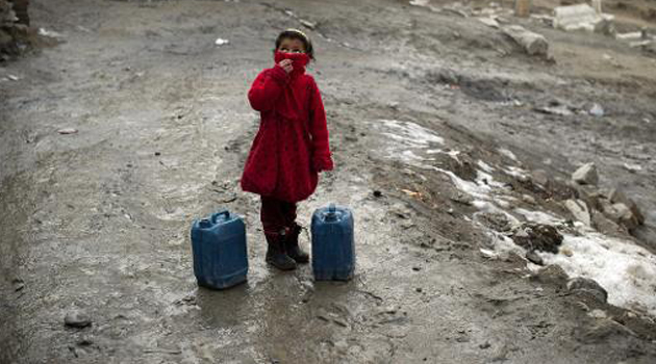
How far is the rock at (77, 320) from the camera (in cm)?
342.8
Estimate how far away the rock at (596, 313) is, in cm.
361.3
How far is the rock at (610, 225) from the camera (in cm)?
634.0
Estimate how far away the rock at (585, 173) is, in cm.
764.5
